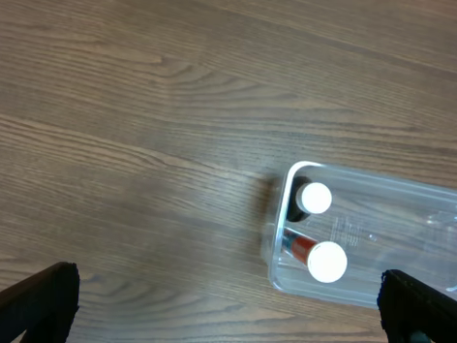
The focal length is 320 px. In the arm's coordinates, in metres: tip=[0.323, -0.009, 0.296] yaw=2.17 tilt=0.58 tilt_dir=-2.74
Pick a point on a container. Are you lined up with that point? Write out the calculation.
Container: at (420, 222)
Spot straight below the gripper: (194, 222)
Offset right in the image: about 0.310 m
Offset up in the image: about 0.002 m
Image right, in the arm's axes = (cos(yaw), sin(yaw)) = (cos(2.17), sin(2.17)) = (-0.564, 0.826)
Image up, in the arm's axes = (-sin(yaw), cos(yaw)) = (-0.826, -0.564)
Move = offset right * image right + offset up * image up = 0.310 * (-0.564, 0.826) + 0.002 * (-0.826, -0.564) = (-0.176, 0.255) m
New position = tip + move = (0.323, -0.009) + (-0.176, 0.255) = (0.147, 0.246) m
Length of the move = sqrt((-0.176)^2 + 0.255^2) = 0.310 m
Lined up (within 0.02 m)? 0.310 >= 0.02, so no
